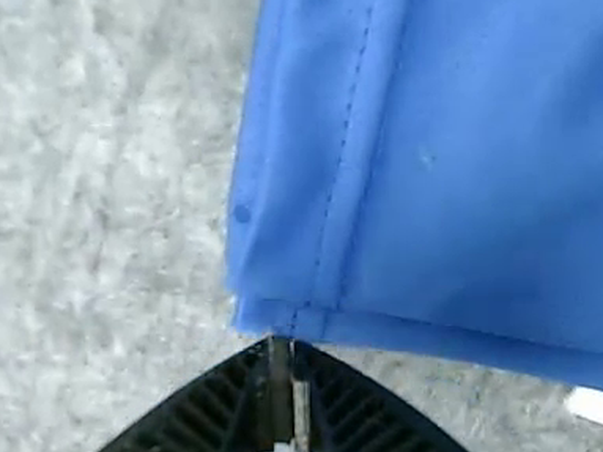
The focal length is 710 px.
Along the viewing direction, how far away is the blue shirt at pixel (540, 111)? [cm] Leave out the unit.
11.1

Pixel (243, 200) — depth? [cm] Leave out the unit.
12.2

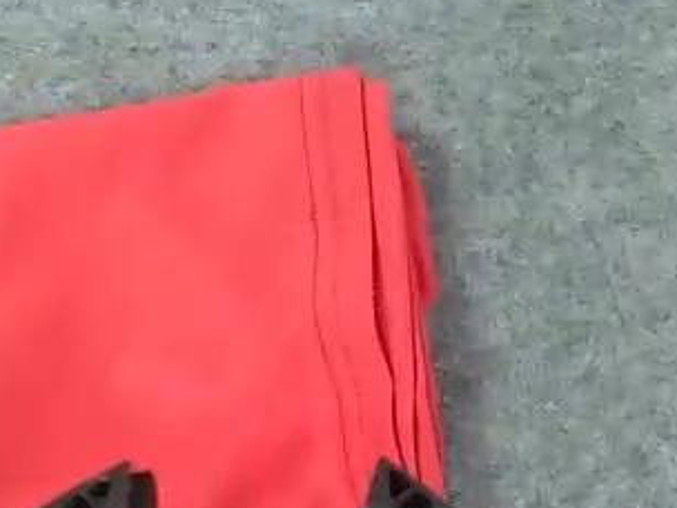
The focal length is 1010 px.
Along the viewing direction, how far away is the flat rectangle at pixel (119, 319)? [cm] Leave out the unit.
28.4

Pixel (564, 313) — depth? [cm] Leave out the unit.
33.4

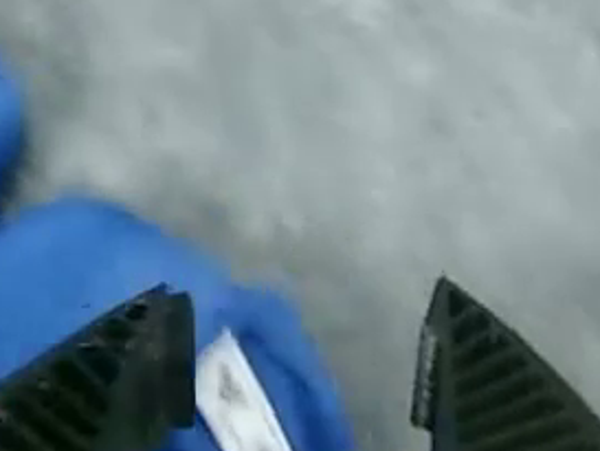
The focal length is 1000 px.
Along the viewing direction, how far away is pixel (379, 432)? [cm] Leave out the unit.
17.9

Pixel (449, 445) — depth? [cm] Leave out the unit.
10.5

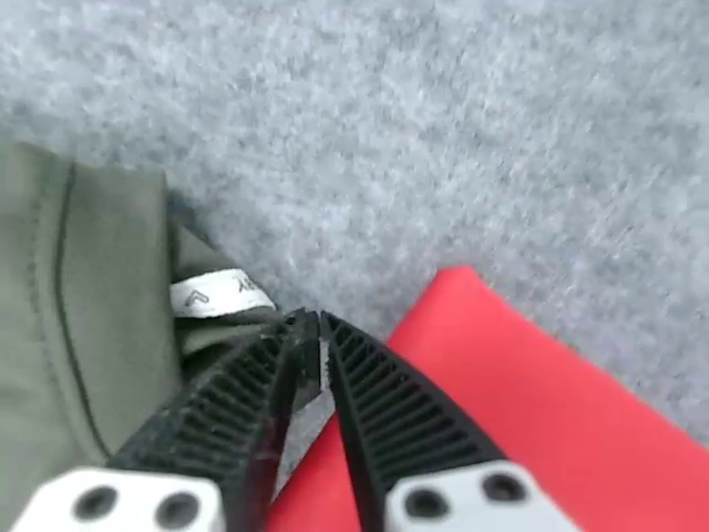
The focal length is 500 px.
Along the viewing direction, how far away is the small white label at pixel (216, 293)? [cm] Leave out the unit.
11.5

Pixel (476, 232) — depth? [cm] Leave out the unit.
13.4

